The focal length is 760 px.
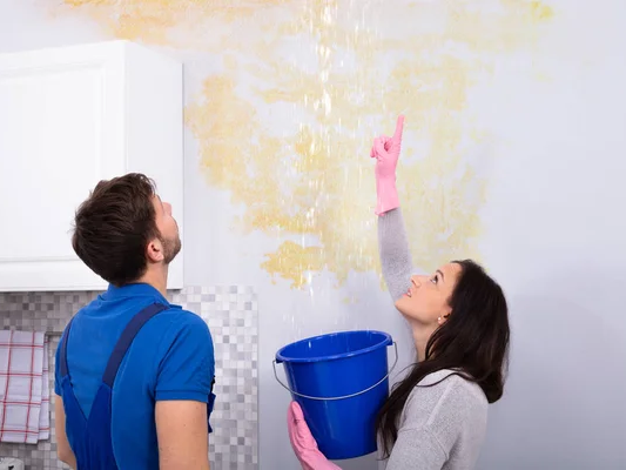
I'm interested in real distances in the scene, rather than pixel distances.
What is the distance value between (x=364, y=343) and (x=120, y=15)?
137 cm

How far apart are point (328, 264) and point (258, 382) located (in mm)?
426

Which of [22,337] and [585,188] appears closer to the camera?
[585,188]

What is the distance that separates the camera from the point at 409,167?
7.34ft

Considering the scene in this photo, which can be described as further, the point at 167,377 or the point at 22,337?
the point at 22,337

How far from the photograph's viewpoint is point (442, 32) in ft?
7.33

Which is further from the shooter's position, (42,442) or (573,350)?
(42,442)

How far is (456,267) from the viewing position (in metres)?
1.93

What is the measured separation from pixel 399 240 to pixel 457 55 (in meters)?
0.58

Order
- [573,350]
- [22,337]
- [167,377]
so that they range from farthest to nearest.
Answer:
[22,337] → [573,350] → [167,377]

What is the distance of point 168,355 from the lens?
4.69 feet

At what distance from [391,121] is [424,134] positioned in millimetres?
107

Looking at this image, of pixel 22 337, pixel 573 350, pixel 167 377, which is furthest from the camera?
pixel 22 337

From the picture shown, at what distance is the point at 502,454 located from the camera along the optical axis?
7.01 ft

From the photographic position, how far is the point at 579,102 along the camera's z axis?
2.12m

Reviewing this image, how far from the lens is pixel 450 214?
2.20 m

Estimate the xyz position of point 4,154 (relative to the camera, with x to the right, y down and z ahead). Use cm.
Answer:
(-93, -24, 229)

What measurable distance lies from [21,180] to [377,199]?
1058 millimetres

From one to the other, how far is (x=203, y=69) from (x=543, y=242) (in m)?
1.18

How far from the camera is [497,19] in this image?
219 centimetres

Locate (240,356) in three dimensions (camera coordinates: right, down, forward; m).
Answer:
(-0.23, 0.38, 2.37)

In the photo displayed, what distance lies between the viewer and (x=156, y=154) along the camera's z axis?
2297mm

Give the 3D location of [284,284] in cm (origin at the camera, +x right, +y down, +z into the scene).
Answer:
(-9, 15, 234)
